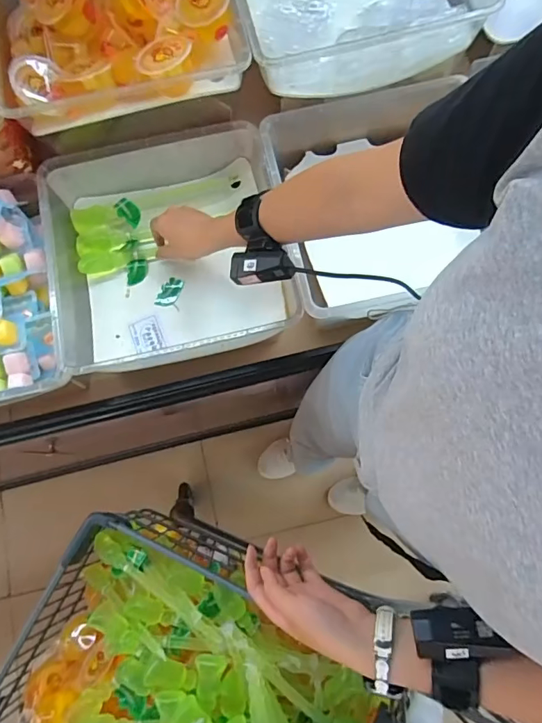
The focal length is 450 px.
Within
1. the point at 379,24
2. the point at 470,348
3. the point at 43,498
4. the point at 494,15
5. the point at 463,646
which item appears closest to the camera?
the point at 470,348

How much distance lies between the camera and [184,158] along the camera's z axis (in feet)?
2.122

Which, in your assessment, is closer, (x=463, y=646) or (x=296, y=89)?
(x=463, y=646)

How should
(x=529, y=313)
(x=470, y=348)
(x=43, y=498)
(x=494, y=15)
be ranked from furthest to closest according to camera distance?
(x=43, y=498) → (x=494, y=15) → (x=470, y=348) → (x=529, y=313)

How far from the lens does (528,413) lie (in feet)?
0.692

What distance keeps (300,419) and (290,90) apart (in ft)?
1.781

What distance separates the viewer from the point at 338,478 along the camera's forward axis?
1.298 meters

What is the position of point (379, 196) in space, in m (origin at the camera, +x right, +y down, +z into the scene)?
(0.091, -0.139, 0.381)

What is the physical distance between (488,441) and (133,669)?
1.740 ft

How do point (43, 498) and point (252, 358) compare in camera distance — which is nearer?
point (252, 358)

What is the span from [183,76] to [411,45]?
280mm

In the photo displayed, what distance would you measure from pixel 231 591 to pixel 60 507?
3.054ft

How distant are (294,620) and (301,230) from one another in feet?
1.212

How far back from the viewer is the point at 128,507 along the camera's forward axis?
1.336 m

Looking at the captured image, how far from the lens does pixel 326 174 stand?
40.2cm

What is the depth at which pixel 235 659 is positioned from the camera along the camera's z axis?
0.540m

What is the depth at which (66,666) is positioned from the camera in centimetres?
64.6

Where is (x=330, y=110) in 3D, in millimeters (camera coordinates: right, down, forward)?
(82, -346, 626)

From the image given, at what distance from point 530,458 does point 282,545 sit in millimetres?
1119

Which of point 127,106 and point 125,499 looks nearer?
point 127,106

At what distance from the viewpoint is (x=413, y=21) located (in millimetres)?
517

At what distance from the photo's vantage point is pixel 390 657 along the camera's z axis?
15.27 inches

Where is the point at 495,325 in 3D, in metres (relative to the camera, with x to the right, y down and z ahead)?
(0.108, -0.018, 0.220)
